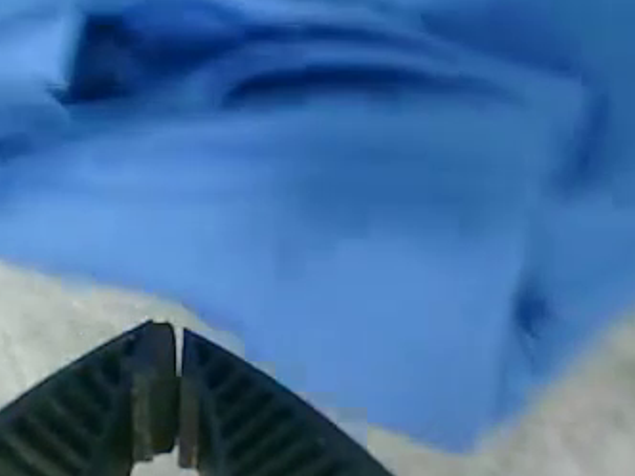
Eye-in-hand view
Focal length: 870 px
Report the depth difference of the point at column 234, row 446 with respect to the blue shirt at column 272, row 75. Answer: -5.4 cm.
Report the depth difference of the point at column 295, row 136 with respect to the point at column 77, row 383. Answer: 5.0 cm.
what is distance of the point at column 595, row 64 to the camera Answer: 16.4 cm.
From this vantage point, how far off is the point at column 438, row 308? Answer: 18.4 cm.
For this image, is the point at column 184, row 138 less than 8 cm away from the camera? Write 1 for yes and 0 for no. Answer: 0
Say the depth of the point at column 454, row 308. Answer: 18.4 cm.
